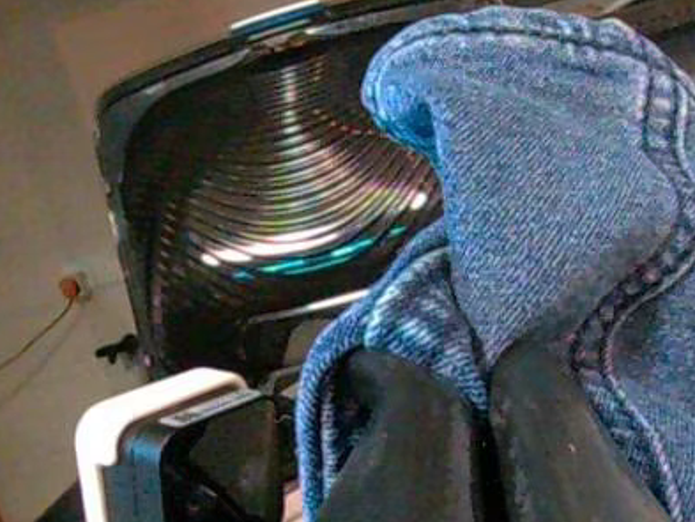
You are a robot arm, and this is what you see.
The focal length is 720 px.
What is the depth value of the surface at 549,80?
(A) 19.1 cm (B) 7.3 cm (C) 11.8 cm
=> C
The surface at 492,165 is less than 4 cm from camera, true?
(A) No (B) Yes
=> A
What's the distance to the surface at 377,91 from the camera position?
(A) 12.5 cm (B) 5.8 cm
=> A
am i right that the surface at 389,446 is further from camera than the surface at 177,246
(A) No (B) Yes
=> A
